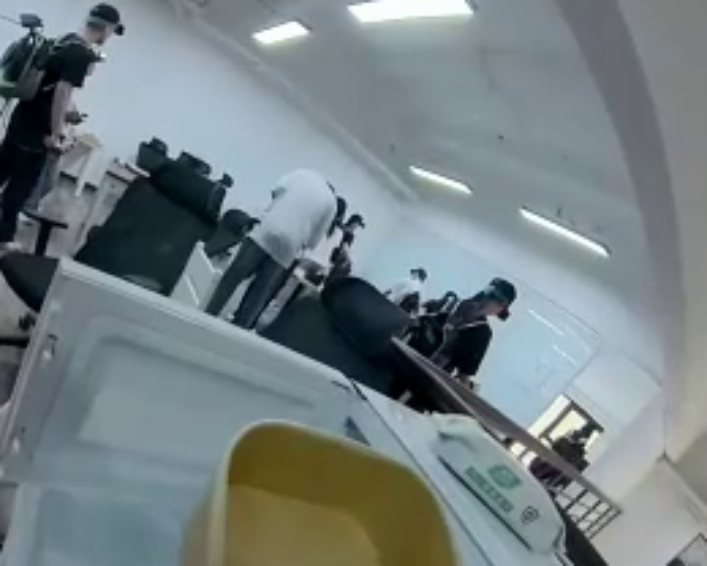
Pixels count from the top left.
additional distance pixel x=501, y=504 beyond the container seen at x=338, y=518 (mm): 258
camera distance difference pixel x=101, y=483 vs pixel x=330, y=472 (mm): 202
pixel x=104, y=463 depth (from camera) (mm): 349
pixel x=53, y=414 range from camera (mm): 295
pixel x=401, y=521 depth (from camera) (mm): 159
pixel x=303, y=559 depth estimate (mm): 137
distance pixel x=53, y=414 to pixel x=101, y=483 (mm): 118
